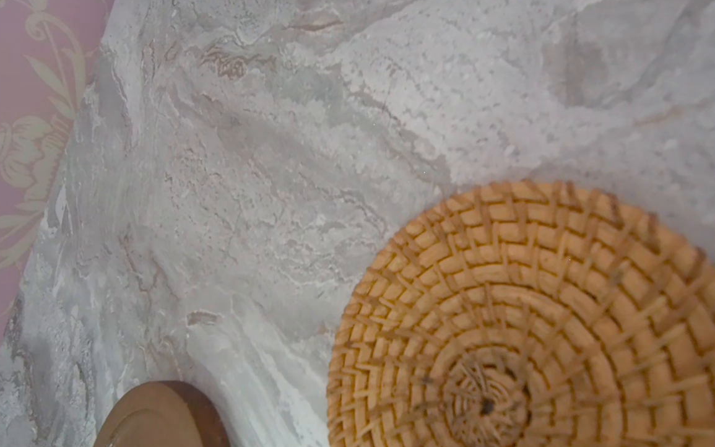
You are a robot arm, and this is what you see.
Point [29, 224]: more than 70cm from the lens or not?
A. Yes
B. No
B
Quick one: depth of point [403, 345]?
A. 44cm
B. 6cm
C. 12cm
D. 23cm
C
How far off is point [175, 388] from whoever took this picture?
A. 33cm
B. 18cm
B
